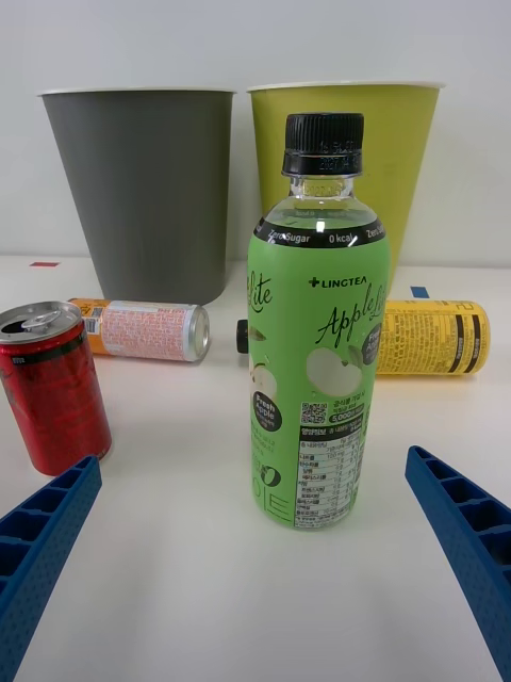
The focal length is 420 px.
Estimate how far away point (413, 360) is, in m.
0.338
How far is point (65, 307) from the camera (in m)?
0.255
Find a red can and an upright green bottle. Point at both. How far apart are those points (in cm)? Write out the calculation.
Red can: at (51, 389), depth: about 23.6 cm
Upright green bottle: at (311, 352), depth: about 17.4 cm
Offset across the image: about 14.1 cm
Depth offset = 23.6 - 17.4 = 6.2 cm
Straight-line distance = sqrt(offset across the image^2 + depth offset^2) = sqrt(14.1^2 + 6.2^2) = 15.4 cm
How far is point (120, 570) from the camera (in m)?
0.218
